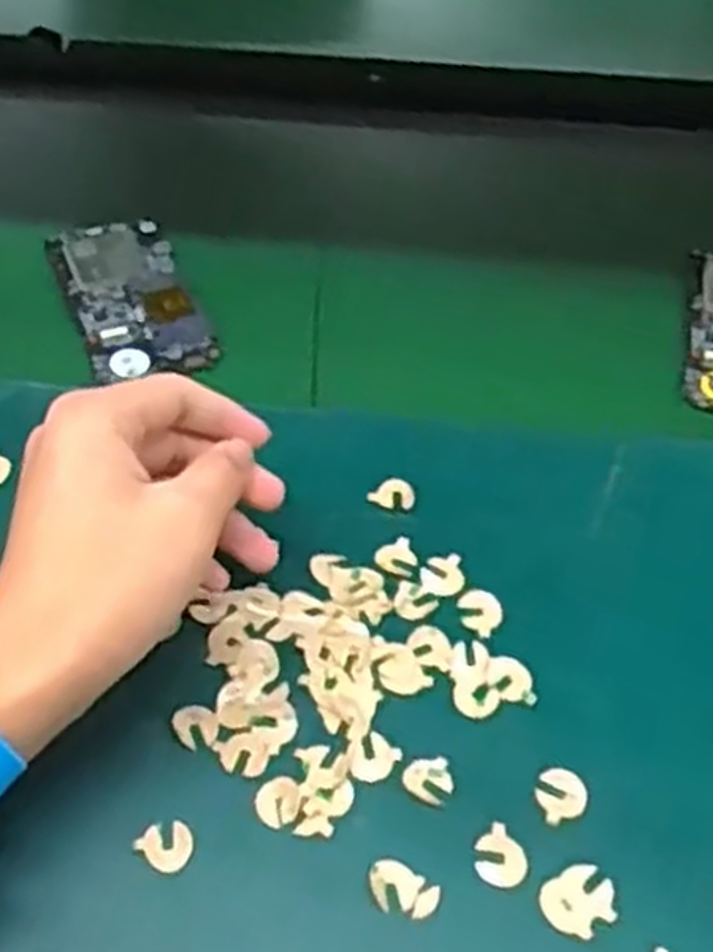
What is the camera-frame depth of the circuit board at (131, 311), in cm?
60.5
